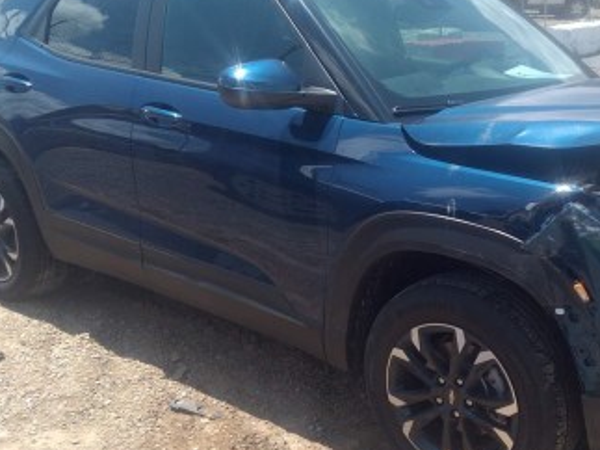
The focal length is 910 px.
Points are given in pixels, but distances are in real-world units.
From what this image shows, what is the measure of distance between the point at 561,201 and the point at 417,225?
20.4 inches

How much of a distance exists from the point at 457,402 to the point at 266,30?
1.68m

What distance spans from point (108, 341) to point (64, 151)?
100 centimetres

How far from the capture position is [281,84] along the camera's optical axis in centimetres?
324

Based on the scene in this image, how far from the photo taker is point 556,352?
276 centimetres

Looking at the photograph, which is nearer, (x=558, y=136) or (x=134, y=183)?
(x=558, y=136)

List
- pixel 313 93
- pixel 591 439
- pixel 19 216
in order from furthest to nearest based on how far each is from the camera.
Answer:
1. pixel 19 216
2. pixel 313 93
3. pixel 591 439

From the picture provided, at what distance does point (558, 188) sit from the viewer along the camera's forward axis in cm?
271

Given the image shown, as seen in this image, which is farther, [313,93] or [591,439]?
[313,93]

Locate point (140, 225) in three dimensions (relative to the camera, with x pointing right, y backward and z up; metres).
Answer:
(-0.71, -4.20, -0.01)

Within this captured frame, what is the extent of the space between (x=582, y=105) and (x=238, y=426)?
1.92 metres

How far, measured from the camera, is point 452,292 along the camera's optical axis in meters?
2.95

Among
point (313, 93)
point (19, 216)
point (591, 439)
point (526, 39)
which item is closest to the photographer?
point (591, 439)

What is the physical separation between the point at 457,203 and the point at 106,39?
2.23 meters

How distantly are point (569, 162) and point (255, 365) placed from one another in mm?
2130

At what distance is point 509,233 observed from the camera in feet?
9.04

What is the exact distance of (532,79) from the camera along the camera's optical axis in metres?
3.81

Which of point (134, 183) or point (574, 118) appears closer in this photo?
point (574, 118)

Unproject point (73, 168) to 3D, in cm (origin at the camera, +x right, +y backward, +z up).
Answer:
(-107, -449, 27)

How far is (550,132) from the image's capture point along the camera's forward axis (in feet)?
9.20

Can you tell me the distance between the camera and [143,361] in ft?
14.8

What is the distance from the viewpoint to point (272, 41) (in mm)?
3670

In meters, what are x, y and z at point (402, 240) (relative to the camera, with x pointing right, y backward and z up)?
(0.35, -3.04, -0.05)
